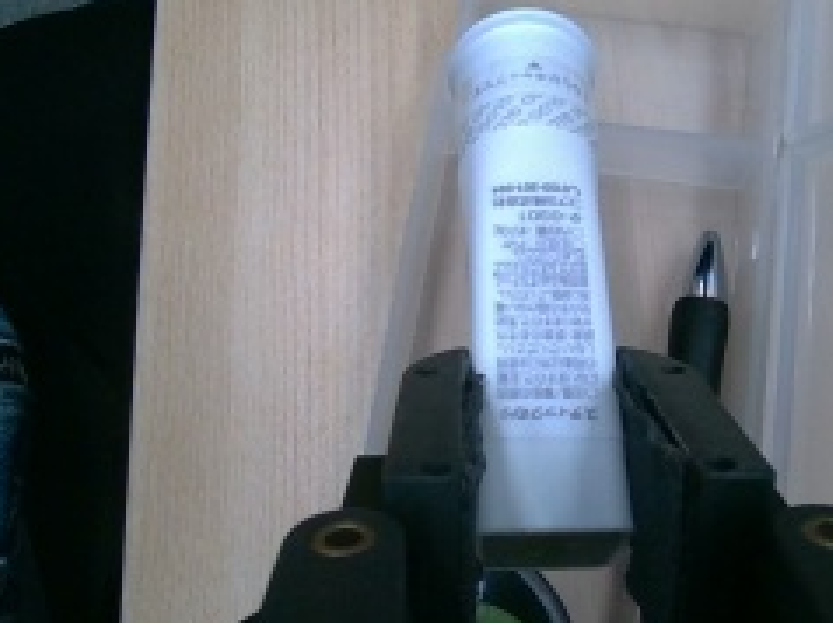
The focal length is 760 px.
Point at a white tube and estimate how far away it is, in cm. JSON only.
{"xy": [554, 488], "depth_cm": 9.0}
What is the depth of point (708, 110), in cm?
17.4
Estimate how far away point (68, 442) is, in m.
0.24
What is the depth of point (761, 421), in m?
0.16
